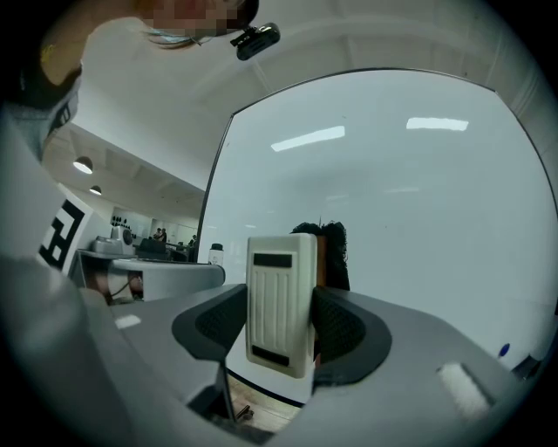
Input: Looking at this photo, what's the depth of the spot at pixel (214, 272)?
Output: 123 mm
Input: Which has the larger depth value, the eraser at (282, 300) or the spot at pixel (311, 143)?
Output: The spot at pixel (311, 143)
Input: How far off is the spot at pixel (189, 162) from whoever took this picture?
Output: 2165 mm
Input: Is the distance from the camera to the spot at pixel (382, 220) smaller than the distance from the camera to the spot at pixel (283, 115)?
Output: Yep
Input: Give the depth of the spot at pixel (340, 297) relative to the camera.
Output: 63 mm
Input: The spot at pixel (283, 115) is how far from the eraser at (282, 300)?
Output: 426 mm
